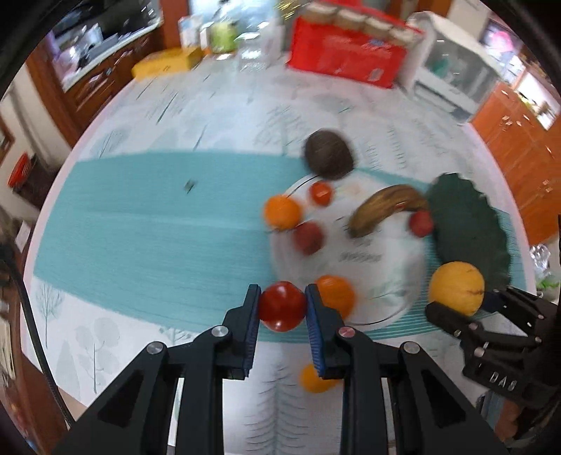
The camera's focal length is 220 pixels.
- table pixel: (140,223)
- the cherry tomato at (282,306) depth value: 11 cm
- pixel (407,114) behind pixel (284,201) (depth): 17 cm
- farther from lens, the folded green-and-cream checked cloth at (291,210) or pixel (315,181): not in view
